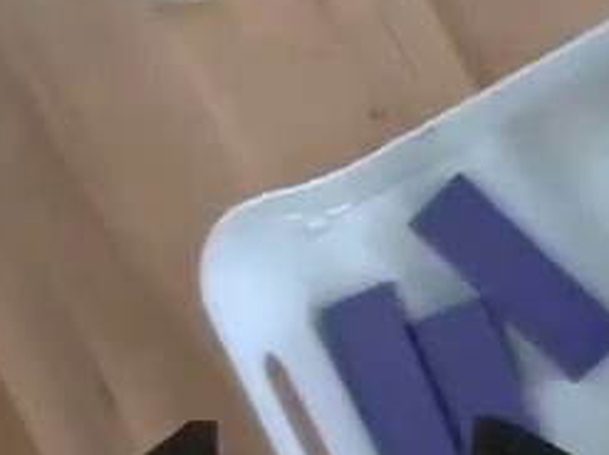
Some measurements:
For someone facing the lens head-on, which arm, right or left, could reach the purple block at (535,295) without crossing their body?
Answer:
Left
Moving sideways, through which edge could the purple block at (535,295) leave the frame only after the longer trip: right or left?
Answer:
Left
